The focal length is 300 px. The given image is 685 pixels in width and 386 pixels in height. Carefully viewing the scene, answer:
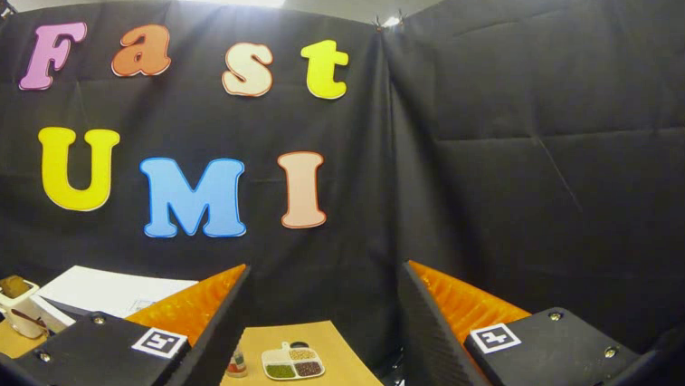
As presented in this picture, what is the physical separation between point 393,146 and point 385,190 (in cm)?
18.0

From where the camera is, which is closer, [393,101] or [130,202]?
[130,202]

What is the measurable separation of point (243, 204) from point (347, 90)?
0.60 meters

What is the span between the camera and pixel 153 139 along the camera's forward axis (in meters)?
0.71

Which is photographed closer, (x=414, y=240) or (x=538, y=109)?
(x=538, y=109)

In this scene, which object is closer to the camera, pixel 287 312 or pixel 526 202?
pixel 526 202

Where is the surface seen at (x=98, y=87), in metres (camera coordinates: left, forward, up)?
(0.776, 0.618, 0.340)

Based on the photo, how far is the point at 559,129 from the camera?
503 mm

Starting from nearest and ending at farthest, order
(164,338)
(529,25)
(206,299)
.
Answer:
(164,338) → (206,299) → (529,25)

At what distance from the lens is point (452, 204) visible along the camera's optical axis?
0.79 metres

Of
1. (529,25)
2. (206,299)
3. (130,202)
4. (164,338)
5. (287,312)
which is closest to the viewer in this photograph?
(164,338)

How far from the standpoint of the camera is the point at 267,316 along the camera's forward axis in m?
0.84

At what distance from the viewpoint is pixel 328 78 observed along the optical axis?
1000 millimetres

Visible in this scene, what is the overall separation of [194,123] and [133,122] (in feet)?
0.65

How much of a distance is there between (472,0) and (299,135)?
2.545 feet

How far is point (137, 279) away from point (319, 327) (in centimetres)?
56.8

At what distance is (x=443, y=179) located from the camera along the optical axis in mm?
817

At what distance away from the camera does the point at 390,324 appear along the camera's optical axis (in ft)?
3.27

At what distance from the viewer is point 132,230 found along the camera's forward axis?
683 mm

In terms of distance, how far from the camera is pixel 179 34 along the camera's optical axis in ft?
2.45

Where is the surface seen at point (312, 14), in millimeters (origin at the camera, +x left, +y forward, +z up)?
(119, 1020, 855)

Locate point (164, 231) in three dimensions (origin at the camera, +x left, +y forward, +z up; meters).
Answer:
(0.505, 0.721, -0.146)

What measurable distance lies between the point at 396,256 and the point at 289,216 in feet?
1.28
